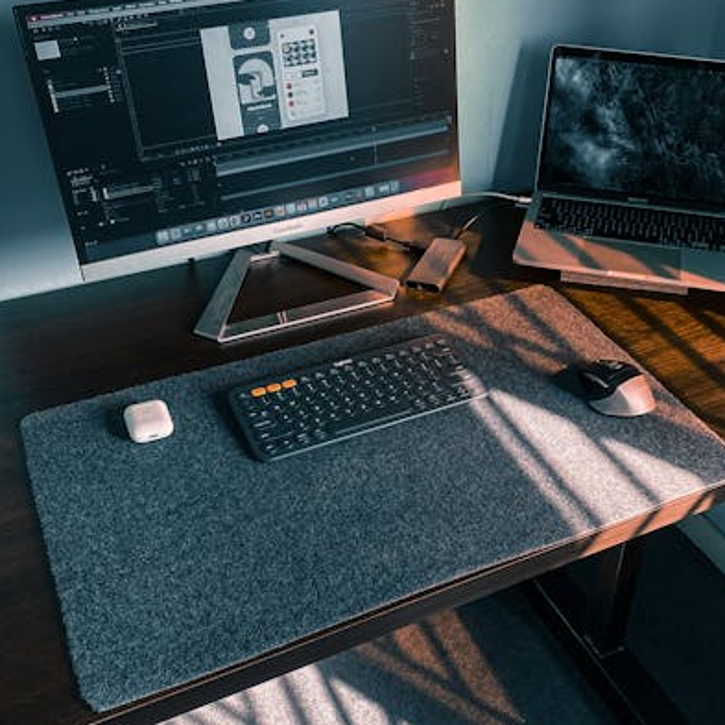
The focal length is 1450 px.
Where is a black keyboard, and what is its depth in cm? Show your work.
Location: (351, 395)
Edge pixels: (238, 423), (469, 369)
Apparent span = √((469 - 238)² + (423 - 369)²) = 237 px
Real span ≈ 26.8 cm
Depth = focal length · real span / apparent span = 1450 · 26.8 / 237 = 164.0 cm
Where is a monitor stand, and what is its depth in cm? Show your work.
Location: (288, 318)
Edge pixels: (203, 310), (393, 279)
Apparent span = √((393 - 203)² + (310 - 279)²) = 193 px
Real span ≈ 23.9 cm
Depth = focal length · real span / apparent span = 1450 · 23.9 / 193 = 179.6 cm
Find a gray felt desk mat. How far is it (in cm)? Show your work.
Location: (336, 508)
Edge pixels: (54, 569), (685, 408)
Apparent span = √((685 - 54)² + (569 - 408)²) = 651 px
Real span ≈ 68.7 cm
Depth = focal length · real span / apparent span = 1450 · 68.7 / 651 = 153.0 cm
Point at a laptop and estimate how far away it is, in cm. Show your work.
Location: (646, 170)
Edge pixels: (591, 283), (700, 59)
Apparent span = √((700 - 591)² + (283 - 59)²) = 249 px
Real span ≈ 32.6 cm
Depth = focal length · real span / apparent span = 1450 · 32.6 / 249 = 189.8 cm
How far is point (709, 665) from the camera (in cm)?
215.7
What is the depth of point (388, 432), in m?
1.61
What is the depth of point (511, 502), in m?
1.53
